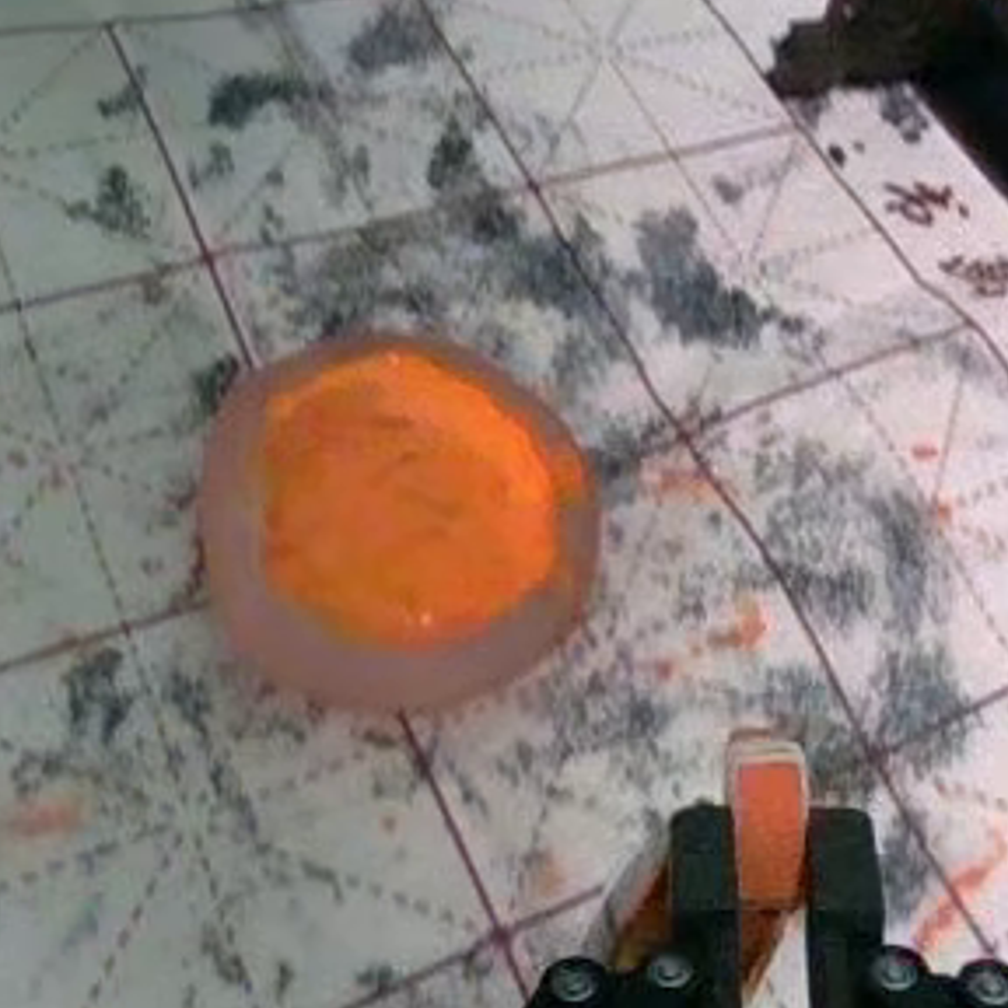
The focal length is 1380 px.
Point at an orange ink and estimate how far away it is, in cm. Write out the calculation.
Position in the image: (414, 495)
Endpoints: (267, 498), (565, 498)
Apparent size = 565 - 267 = 298 px
Actual size ~ 7.0 cm
Depth = focal length * actual size / apparent size = 1380 * 7.0 / 298 = 32.4 cm
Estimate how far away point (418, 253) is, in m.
0.40
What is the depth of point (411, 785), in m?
0.30
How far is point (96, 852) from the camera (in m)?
0.28
